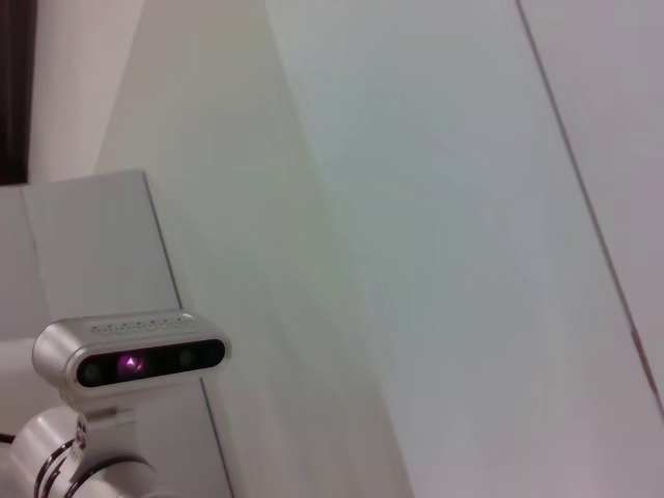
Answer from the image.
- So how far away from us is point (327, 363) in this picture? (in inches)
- 40.1 in
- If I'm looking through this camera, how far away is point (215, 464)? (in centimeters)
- 166.3 cm
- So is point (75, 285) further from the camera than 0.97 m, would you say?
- yes
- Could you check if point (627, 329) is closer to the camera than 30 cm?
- no
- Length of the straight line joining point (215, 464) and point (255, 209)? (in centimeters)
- 84.9 cm
